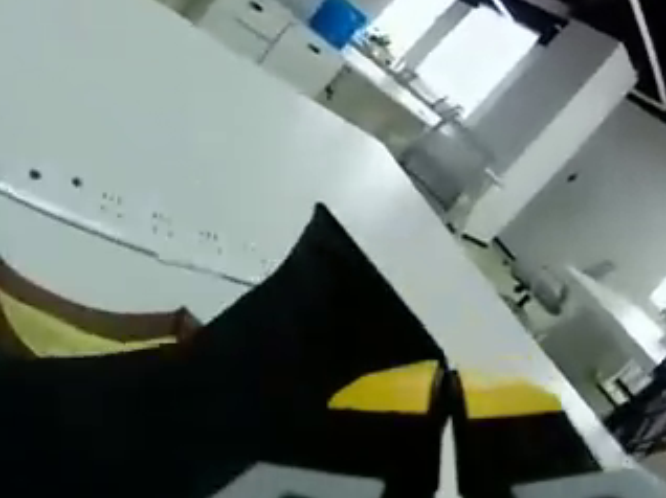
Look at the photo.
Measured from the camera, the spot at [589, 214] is 14.2 ft away.
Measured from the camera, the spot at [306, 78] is 7.4 ft away.
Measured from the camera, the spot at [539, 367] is 2.0 ft away.
